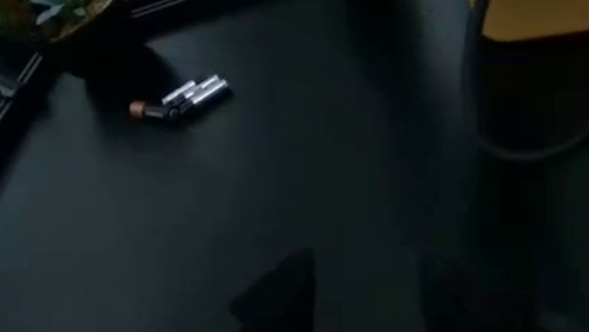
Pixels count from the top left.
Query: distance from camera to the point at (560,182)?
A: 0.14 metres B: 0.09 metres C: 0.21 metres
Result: C
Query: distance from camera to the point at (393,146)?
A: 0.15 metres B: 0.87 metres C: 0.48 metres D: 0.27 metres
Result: D
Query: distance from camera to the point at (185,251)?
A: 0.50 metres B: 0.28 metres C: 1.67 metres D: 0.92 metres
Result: B
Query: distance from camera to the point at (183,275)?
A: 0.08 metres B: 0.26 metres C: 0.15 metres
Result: B
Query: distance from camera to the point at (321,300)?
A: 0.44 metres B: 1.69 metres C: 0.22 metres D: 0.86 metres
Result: C
